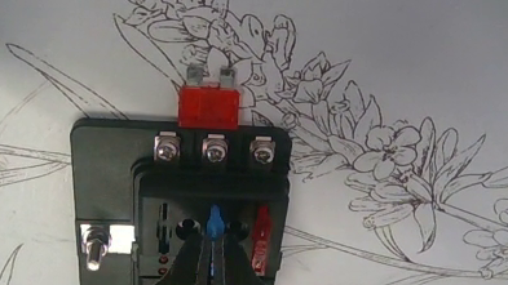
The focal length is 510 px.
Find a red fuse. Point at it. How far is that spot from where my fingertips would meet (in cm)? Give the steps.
Where the fingertips would meet: pixel (197, 247), depth ≈ 14.9 cm
Red fuse: pixel (206, 106), depth ≈ 15.8 cm
Ahead = object depth − fingertip depth = 15.8 − 14.9 = 0.9 cm
Right of the fingertips ≈ 0.2 cm
Down from the fingertips ≈ -4.3 cm
Straight-line distance = √(ahead² + right² + down²) = √(0.9² + 0.2² + (-4.3)²) = 4.4 cm
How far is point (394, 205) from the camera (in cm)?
18.6
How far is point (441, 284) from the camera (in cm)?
20.7
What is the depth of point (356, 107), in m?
0.165
